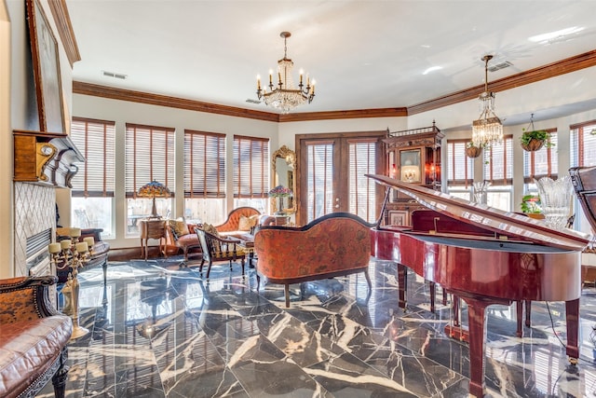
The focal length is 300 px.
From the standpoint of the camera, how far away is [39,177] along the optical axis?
2184mm

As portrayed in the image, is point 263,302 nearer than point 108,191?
Yes

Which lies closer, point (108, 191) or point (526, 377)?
point (526, 377)

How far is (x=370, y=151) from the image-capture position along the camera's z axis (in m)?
7.27

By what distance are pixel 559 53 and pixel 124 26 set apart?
19.1 feet

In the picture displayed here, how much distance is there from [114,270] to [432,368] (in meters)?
4.98

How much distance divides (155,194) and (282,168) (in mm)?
3070

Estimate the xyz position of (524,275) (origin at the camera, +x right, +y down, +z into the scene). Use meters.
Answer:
(1.24, 0.42, 1.65)

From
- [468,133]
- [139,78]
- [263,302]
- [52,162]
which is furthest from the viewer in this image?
[468,133]

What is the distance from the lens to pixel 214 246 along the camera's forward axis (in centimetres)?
431

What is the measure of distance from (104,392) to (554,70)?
260 inches

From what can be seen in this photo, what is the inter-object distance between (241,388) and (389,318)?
1696 millimetres

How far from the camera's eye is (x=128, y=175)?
601 centimetres

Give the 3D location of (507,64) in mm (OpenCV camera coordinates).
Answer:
(3231, -2063, 4664)

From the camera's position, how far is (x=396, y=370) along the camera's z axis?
6.95ft

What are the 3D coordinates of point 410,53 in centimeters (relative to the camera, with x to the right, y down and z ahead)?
(160, -208, 434)

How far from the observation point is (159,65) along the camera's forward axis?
15.7ft

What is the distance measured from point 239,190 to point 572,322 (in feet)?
20.1

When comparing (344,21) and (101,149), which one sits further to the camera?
(101,149)

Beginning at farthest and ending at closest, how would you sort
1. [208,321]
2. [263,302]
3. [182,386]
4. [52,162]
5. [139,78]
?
[139,78]
[263,302]
[208,321]
[52,162]
[182,386]

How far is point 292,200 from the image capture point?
7.55 metres

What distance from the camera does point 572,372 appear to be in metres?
2.07

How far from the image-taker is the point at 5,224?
2016mm
